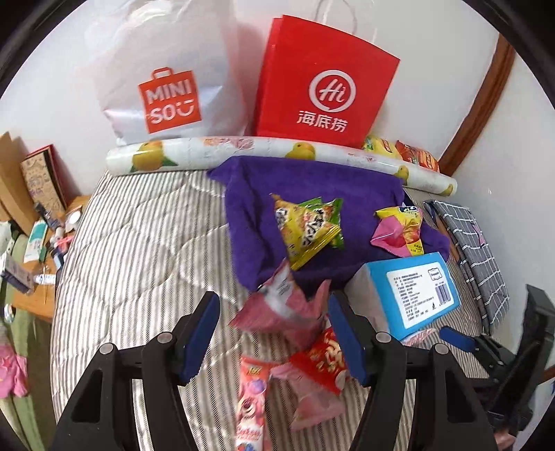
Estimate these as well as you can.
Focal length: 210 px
What's the range from the camera to the bed near (139, 250)?
a. 22.5 centimetres b. 10.9 centimetres
a. 22.5 centimetres

What's the range from the camera to the red packet near (323, 357)?
a. 34.9 centimetres b. 16.0 centimetres
b. 16.0 centimetres

What's the range from the camera to the purple towel near (312, 180)?
a. 75.8 centimetres b. 35.0 centimetres
b. 35.0 centimetres

What's the range from the camera to the green-and-yellow packet near (305, 229)?
a. 22.9 centimetres b. 14.1 centimetres
a. 22.9 centimetres

What's the range from the camera to the long strawberry-print packet near (253, 392)?
a. 9.8 centimetres b. 14.4 centimetres
b. 14.4 centimetres

What's the range from the camera to the surface at (430, 180)?
a. 26.8 centimetres b. 10.5 centimetres c. 16.8 centimetres d. 42.8 centimetres
d. 42.8 centimetres

Say whether the pink crinkled packet near (281, 309) is located less than 24 centimetres from the camera that shot this.
a. No b. Yes
b. Yes

